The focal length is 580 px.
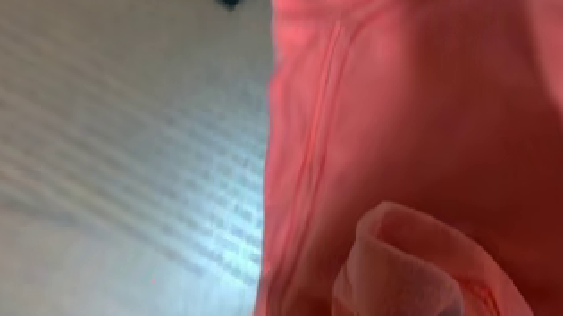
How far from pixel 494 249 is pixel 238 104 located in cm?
11.1

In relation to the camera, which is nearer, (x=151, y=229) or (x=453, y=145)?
(x=453, y=145)

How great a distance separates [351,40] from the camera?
20.7 cm

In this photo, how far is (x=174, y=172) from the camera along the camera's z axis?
23.3cm

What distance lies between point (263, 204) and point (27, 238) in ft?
0.311

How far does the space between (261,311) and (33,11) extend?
0.141m

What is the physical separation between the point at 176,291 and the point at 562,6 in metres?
0.184

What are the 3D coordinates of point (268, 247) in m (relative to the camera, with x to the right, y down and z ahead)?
(-0.004, 0.035, 0.232)

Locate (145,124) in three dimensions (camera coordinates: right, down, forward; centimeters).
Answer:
(-4.9, -1.3, 23.0)

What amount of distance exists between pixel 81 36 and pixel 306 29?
0.083m

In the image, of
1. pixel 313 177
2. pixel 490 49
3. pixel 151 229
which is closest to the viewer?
pixel 490 49

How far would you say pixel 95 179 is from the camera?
0.239 m

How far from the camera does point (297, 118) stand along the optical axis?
216 millimetres

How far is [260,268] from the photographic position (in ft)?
0.775

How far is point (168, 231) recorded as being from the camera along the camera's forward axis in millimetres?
239

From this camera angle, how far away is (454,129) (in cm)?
20.8

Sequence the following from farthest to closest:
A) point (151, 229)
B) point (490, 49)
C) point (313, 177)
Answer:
point (151, 229)
point (313, 177)
point (490, 49)

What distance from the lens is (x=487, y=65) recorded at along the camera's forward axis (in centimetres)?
20.0

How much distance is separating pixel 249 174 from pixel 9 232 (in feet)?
0.323

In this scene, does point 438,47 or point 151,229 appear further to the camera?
point 151,229

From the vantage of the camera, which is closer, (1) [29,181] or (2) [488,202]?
(2) [488,202]

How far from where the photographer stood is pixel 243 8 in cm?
21.4

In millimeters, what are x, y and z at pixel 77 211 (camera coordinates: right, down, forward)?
(-77, 21, 243)
